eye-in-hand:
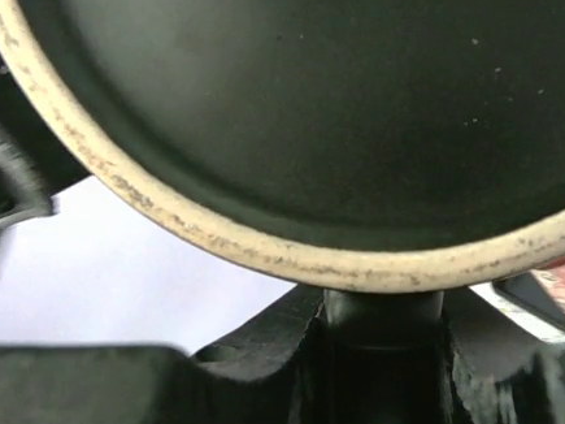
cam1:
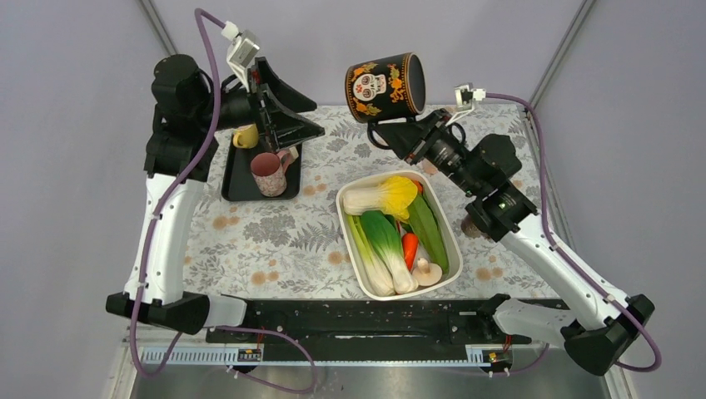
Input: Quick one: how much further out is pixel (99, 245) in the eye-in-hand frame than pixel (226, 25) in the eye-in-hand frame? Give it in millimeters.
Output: 683 mm
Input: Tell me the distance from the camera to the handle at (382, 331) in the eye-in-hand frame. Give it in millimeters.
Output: 95 mm
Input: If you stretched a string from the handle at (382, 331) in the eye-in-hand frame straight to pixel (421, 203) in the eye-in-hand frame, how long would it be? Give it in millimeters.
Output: 27 mm
